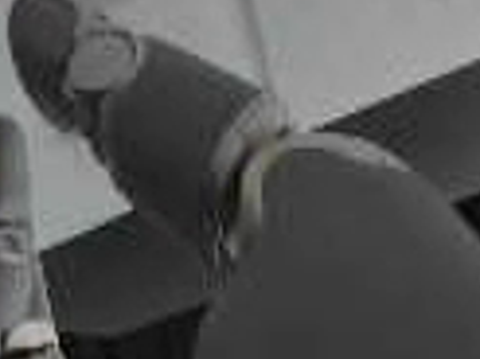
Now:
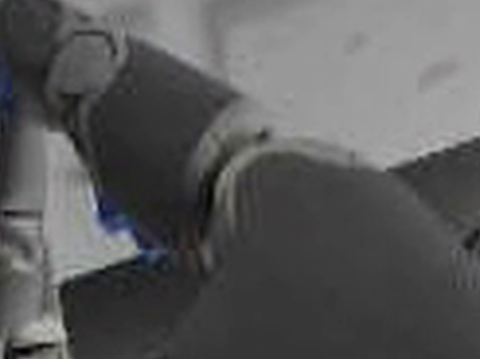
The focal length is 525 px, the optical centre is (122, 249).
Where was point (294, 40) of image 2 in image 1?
out of view
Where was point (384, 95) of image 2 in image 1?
[403, 8]
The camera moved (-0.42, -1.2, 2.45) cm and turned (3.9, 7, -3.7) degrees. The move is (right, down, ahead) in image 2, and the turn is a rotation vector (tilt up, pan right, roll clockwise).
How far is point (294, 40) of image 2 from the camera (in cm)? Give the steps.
Match in image 1: out of view, so can't triangulate
Estimated depth ~ 14.1 cm
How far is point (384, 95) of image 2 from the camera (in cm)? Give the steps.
Match in image 1: (403, 8)
Lens distortion: too large to triangulate
Estimated depth ~ 18.4 cm
